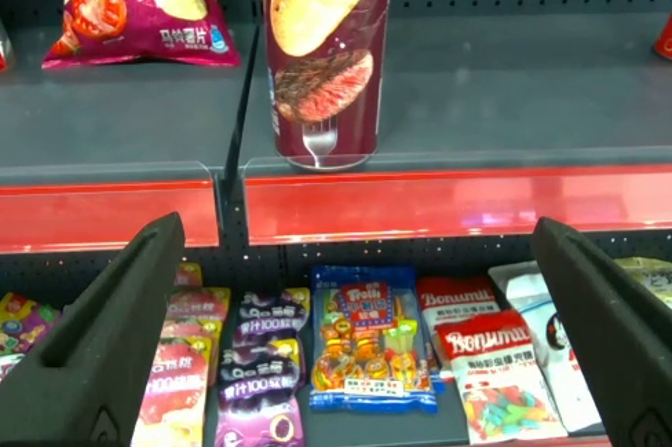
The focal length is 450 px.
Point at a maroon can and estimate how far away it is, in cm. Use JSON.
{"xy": [325, 29], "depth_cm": 21.4}
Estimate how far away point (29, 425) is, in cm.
6.7
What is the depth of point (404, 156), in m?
0.28
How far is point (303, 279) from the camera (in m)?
0.73
